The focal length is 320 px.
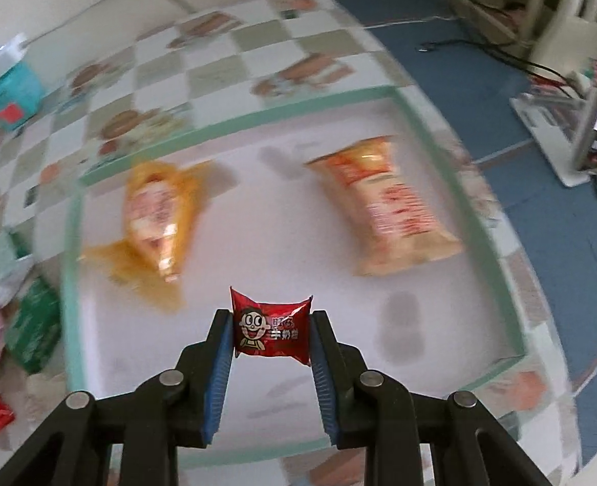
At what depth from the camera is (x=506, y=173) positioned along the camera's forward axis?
23.5cm

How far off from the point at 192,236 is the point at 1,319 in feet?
0.77

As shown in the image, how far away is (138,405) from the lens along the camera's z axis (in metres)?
0.06

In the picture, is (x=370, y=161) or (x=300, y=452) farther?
(x=370, y=161)

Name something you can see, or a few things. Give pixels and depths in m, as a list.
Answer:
- small red candy (270, 328): 0.113 m
- striped wrapper (390, 208): 0.180 m
- orange pouch (157, 218): 0.185 m
- green-rimmed white tray (262, 234): 0.224 m

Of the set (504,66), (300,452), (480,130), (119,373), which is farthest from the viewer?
(504,66)

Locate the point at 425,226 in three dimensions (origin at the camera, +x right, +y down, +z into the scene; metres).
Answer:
(0.076, -0.009, 0.178)

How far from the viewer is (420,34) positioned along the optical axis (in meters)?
0.32

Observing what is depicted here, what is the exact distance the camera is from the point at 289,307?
116mm

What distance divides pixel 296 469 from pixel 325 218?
17.4 cm

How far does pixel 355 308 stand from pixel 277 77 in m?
0.24

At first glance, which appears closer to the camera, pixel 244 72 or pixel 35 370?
pixel 35 370

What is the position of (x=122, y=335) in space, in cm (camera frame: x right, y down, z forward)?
(-12.8, 6.9, 20.0)

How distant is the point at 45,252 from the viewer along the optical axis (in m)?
0.23

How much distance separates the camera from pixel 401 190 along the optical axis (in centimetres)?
18.5

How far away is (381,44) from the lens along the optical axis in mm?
306

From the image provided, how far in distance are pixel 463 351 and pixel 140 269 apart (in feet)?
0.73

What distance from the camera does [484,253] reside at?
191 millimetres
